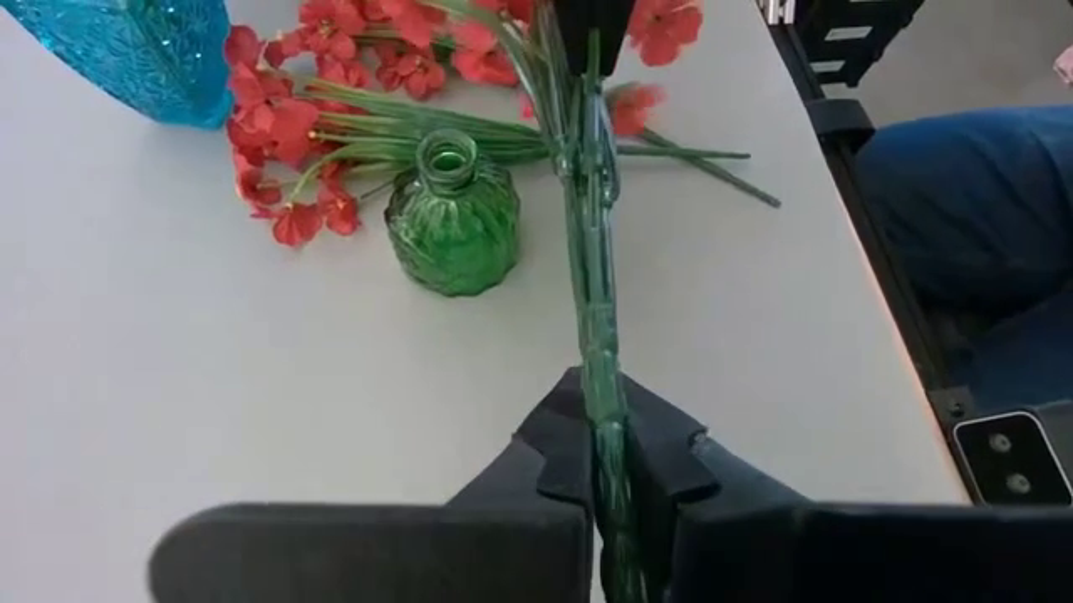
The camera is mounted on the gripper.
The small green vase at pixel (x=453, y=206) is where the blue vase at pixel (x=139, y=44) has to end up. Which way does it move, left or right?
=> right
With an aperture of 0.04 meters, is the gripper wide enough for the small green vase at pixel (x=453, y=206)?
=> no
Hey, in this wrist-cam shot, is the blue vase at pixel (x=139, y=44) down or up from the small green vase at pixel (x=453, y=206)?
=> up
